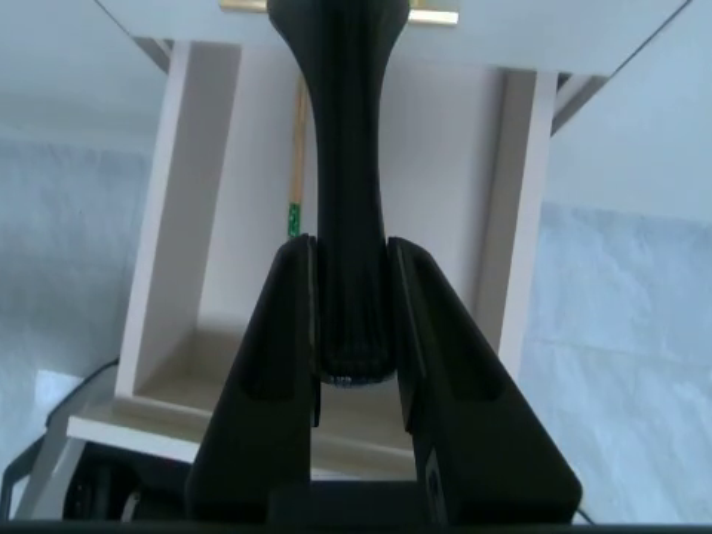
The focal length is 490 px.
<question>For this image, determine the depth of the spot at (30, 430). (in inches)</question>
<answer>~39.3in.</answer>
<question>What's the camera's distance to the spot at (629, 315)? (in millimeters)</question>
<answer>~922mm.</answer>
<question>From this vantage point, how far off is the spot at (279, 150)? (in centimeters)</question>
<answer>~58.4cm.</answer>
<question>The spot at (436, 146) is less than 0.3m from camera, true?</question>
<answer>No.</answer>
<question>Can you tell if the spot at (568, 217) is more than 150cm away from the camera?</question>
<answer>No.</answer>
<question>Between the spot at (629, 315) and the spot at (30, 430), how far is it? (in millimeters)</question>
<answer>~1244mm.</answer>
